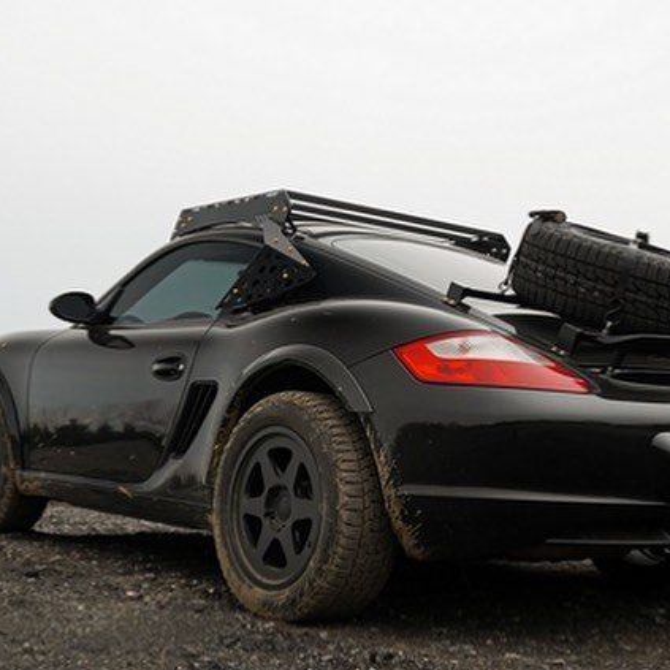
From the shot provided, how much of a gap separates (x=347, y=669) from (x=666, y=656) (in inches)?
49.8

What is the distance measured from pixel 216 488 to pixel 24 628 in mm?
835

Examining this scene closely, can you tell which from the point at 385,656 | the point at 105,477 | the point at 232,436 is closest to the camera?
the point at 385,656

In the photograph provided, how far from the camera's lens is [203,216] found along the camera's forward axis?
6.33 metres

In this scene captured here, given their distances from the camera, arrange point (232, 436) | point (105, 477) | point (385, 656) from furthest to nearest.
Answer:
point (105, 477), point (232, 436), point (385, 656)

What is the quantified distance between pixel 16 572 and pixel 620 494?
270 centimetres

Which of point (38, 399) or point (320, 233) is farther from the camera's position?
point (38, 399)

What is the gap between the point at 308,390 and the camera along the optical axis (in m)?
5.08

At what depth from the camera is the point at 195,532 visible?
25.4 feet

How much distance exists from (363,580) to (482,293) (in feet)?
3.71

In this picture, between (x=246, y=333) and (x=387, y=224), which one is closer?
(x=246, y=333)

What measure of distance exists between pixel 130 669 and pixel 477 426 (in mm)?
1298

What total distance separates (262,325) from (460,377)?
1035 millimetres

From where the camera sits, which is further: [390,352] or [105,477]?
[105,477]

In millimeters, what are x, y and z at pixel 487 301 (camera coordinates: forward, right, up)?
(4957, 547, 119)

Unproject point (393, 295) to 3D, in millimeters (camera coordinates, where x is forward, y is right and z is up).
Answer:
(4999, 212, 143)

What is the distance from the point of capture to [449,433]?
438 cm

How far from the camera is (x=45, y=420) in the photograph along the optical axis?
21.4 ft

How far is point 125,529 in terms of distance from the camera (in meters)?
8.45

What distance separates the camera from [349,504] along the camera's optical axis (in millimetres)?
4483

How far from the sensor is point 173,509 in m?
5.46

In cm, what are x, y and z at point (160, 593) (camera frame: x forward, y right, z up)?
(539, -68, -101)

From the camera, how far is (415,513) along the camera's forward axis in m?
4.43
